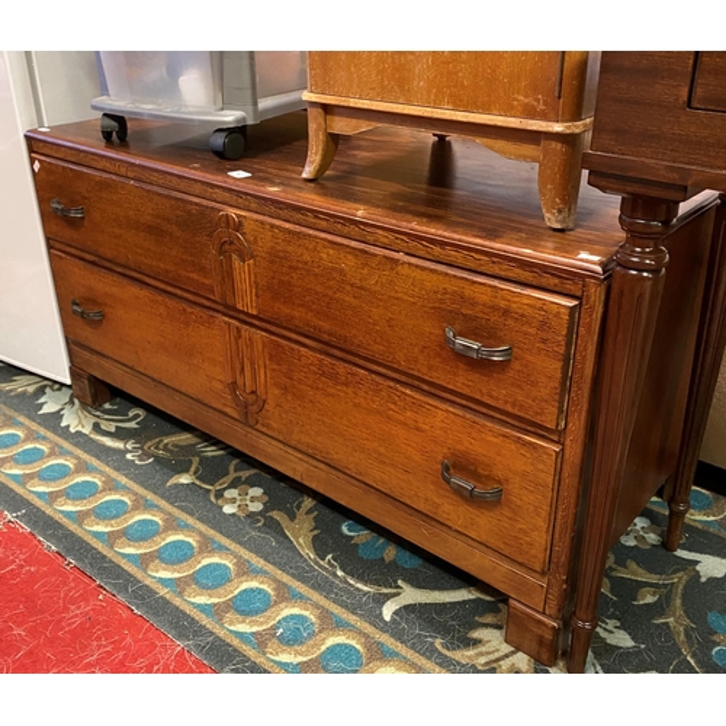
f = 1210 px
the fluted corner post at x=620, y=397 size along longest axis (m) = 0.67
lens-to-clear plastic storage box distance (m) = 2.19
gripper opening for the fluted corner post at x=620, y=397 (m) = 0.06
